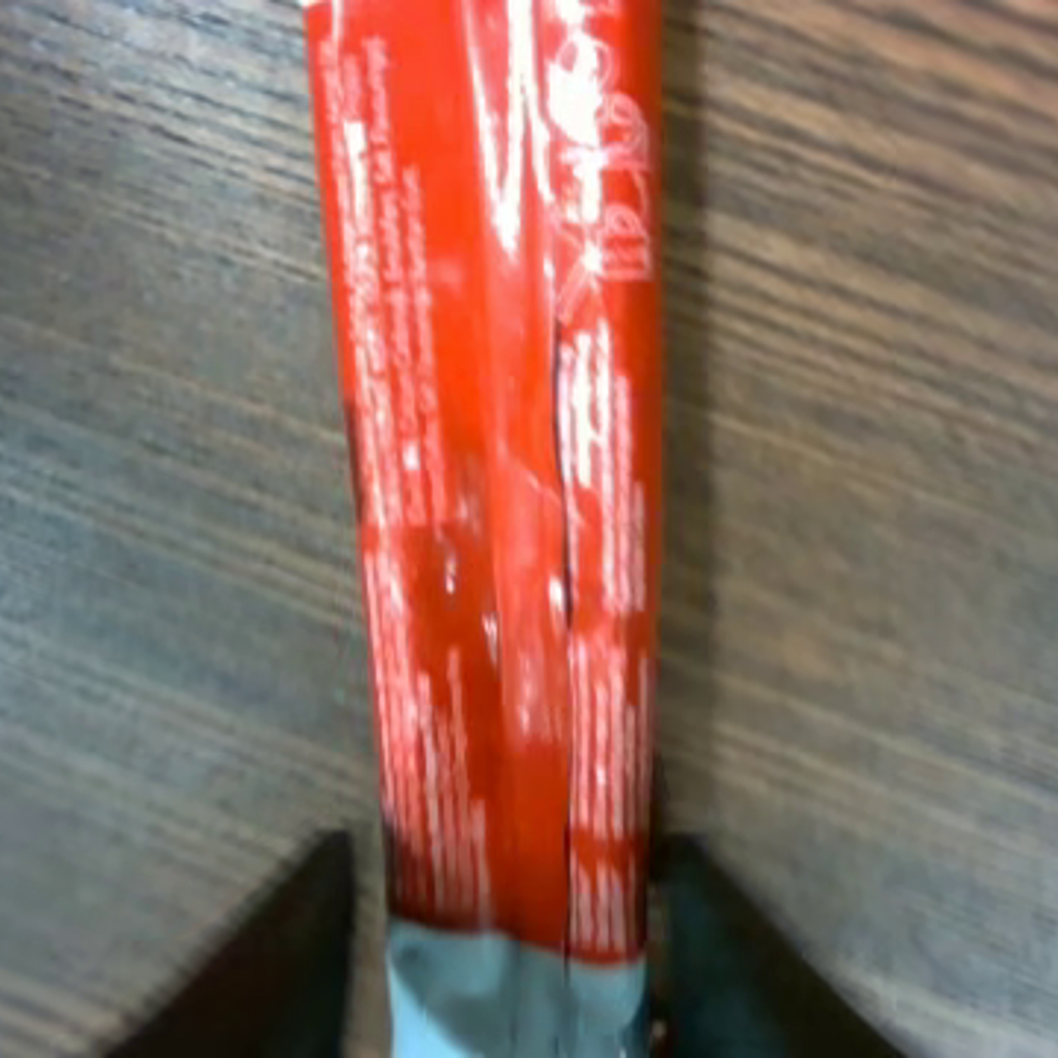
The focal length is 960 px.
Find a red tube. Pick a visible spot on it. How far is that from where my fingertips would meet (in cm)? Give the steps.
Where the fingertips would meet: at (508, 877), depth ≈ 9.5 cm
Red tube: at (483, 98), depth ≈ 7.6 cm
Ahead = object depth - fingertip depth = 7.6 - 9.5 = -1.9 cm
Right of the fingertips ≈ -0.2 cm
Down from the fingertips ≈ -6.9 cm
Distance = √(ahead² + right² + down²) = √((-1.9)² + (-0.2)² + (-6.9)²) = 7.2 cm
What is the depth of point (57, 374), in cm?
9.8
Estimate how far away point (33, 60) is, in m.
0.091
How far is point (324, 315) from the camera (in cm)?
9.2
